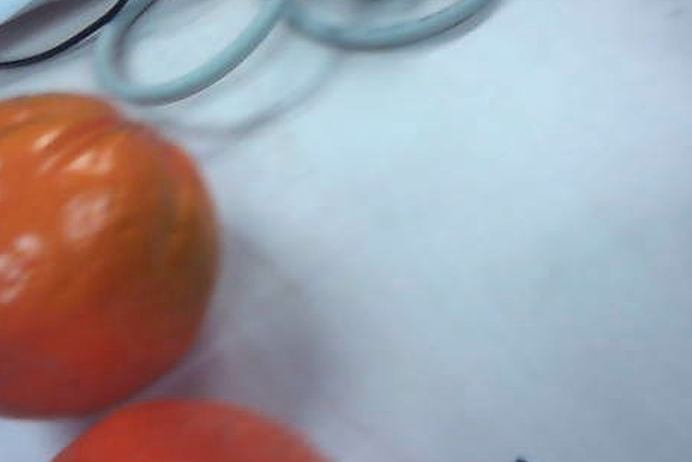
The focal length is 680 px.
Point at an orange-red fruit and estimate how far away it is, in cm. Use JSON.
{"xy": [47, 252], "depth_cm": 13.2}
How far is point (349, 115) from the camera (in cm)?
22.8
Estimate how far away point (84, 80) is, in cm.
26.3
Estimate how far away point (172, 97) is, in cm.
22.5
